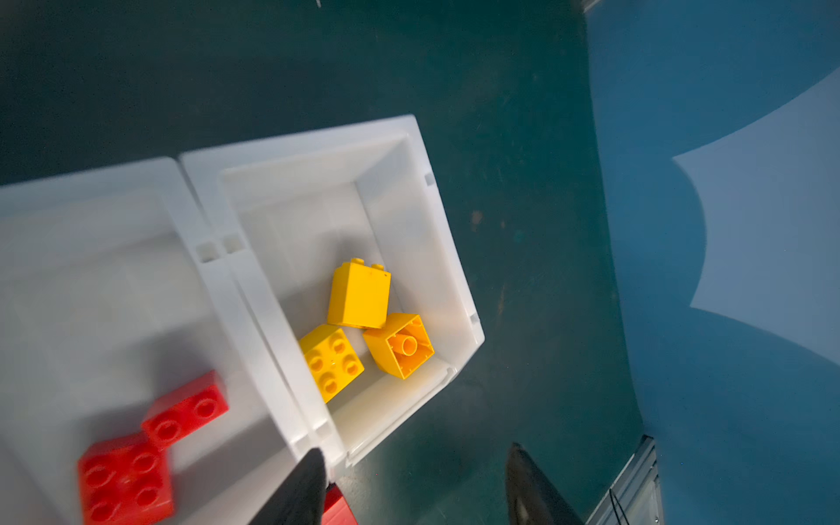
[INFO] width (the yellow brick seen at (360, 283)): 41 millimeters.
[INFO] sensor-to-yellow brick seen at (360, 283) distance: 200 millimeters.
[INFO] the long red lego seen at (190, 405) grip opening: 25 millimeters.
